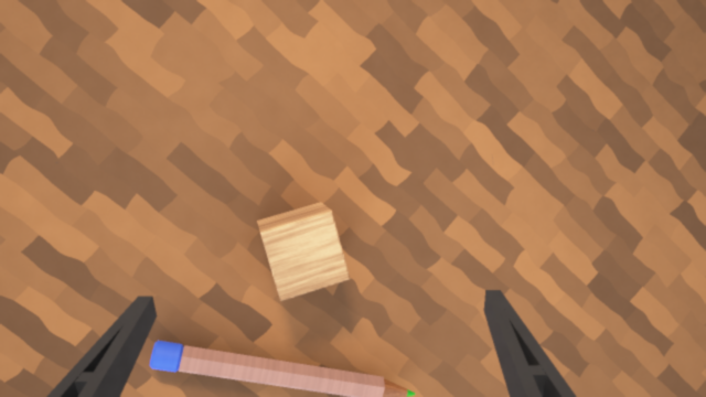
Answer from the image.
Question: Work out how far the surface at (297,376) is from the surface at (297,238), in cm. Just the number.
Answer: 6.0

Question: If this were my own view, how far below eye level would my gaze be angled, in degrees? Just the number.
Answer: 76

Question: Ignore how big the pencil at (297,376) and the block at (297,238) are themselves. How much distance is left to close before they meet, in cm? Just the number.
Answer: 2.9

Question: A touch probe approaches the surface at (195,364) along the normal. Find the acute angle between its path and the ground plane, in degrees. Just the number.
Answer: 88

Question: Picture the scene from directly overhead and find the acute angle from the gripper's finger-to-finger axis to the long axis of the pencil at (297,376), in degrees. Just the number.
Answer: 15

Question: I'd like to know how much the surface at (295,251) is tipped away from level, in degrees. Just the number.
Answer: 0

